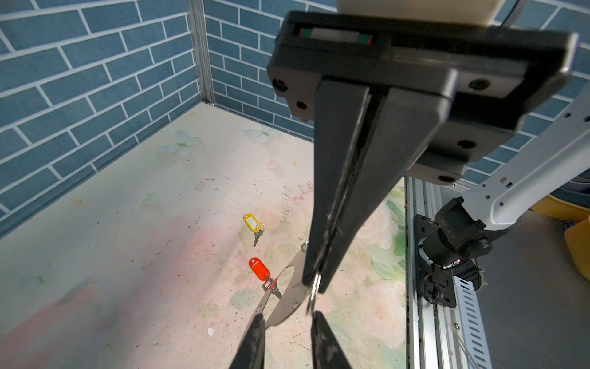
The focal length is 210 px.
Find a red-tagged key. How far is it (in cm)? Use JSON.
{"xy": [261, 271], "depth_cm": 38.7}
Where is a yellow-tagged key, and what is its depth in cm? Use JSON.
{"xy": [250, 220], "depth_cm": 45.3}
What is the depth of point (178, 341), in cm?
31.0
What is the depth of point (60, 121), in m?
0.403
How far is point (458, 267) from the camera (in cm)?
42.6
